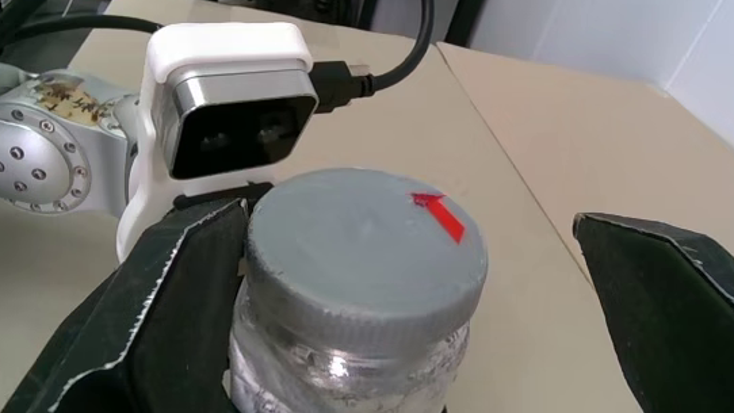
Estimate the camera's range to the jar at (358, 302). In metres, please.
Approximately 0.084 metres.
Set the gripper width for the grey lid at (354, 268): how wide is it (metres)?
Just about 0.045 metres.
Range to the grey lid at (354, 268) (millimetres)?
Depth: 91 millimetres.
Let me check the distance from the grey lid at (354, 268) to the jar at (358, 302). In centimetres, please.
About 0.8 centimetres, straight-line.
